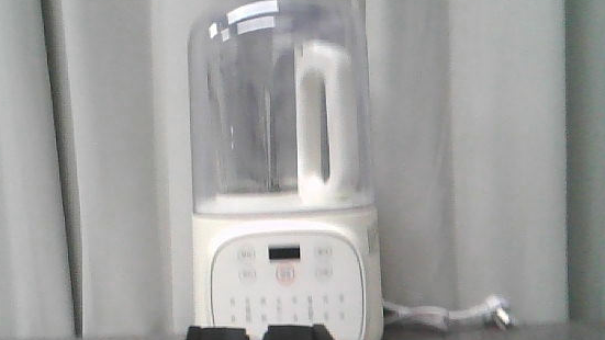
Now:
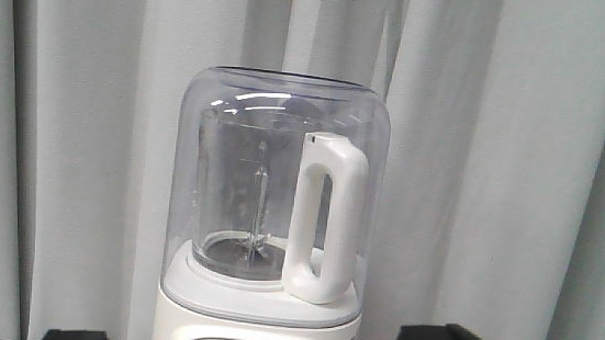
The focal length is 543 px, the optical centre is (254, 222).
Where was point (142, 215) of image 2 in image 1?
[169, 189]
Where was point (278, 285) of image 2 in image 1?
[296, 196]
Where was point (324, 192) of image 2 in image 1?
[321, 102]
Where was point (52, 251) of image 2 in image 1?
[94, 237]
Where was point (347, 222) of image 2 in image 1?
[343, 117]
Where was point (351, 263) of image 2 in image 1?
[356, 156]
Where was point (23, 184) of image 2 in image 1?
[63, 183]
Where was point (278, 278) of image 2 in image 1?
[295, 192]
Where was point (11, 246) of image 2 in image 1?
[58, 240]
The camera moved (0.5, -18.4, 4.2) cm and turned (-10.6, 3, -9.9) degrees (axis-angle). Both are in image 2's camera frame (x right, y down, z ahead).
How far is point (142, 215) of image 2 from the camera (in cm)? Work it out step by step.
Match in image 1: (169, 189)
Lens distortion: small
Corrected for the turn = (169, 189) rotated by (10.6, -3, 9.9) degrees = (153, 68)
Parallax in y = 68 − 215 = -147 px
Pixels from centre = 68 − 222 = -154 px
Depth = (focal length × move down − pixels from centre × move ahead) / parallax = (543 × (-18.4) − (-154) × 4.2) / (-147) = (-9991.2 − (-646.8)) / (-147) = -9344.4 / (-147) = 63.6 cm
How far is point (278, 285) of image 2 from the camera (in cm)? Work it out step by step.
Match in image 1: (296, 196)
Lens distortion: small
Corrected for the turn = (296, 196) rotated by (10.6, -3, 9.9) degrees = (281, 99)
Parallax in y = 99 − 285 = -186 px
Pixels from centre = 99 − 222 = -123 px
Depth = (focal length × move down − pixels from centre × move ahead) / parallax = (543 × (-18.4) − (-123) × 4.2) / (-186) = (-9991.2 − (-516.6)) / (-186) = -9474.6 / (-186) = 50.9 cm
